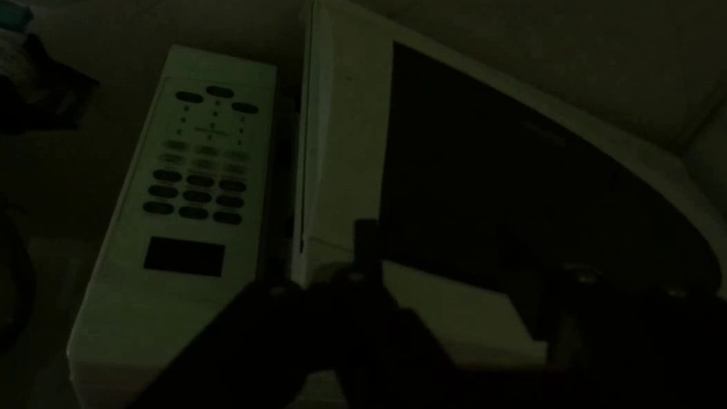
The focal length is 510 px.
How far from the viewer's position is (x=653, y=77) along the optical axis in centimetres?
44.5

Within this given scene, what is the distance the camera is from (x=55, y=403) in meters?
0.555

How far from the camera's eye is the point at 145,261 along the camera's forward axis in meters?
0.257

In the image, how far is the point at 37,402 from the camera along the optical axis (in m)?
0.550

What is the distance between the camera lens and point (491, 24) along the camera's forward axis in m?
0.398

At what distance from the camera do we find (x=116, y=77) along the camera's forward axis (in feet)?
1.377

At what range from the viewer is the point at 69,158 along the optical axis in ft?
1.606

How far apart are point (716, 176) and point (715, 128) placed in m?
0.043

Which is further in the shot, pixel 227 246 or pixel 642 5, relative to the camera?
pixel 642 5

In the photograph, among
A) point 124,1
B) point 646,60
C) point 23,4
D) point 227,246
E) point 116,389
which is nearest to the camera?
point 116,389

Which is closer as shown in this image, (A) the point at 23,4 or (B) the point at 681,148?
(A) the point at 23,4

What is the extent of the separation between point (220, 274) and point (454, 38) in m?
0.265

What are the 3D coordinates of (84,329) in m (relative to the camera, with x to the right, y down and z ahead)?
(-0.127, 0.057, 0.229)

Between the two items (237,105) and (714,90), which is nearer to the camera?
(237,105)

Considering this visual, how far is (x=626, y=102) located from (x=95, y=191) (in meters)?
0.529

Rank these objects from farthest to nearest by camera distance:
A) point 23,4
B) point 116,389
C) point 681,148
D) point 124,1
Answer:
point 681,148
point 124,1
point 23,4
point 116,389

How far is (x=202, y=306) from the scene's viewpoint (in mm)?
251

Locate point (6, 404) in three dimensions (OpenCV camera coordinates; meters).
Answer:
(-0.375, 0.210, 0.525)

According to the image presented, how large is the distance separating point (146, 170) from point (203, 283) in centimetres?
8.4

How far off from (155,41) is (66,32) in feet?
0.219

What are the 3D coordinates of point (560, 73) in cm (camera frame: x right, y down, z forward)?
(16.7, -11.1, 43.6)

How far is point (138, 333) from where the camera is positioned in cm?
23.4

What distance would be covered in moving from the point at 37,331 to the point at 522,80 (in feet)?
1.942
